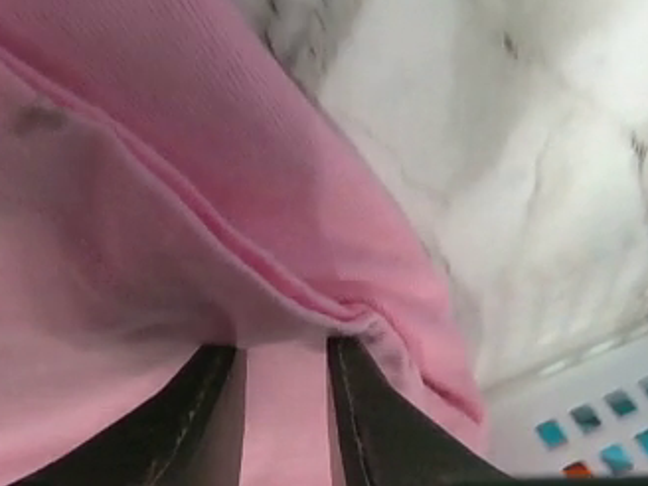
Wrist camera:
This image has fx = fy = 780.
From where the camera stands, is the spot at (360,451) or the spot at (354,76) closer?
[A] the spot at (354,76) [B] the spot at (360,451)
B

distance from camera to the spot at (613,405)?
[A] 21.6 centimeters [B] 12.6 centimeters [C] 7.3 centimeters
A

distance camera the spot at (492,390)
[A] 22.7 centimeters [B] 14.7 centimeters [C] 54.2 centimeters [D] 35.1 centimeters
A

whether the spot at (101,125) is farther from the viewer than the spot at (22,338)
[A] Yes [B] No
B

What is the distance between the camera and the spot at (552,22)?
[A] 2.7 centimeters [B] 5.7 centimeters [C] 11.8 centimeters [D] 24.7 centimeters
C

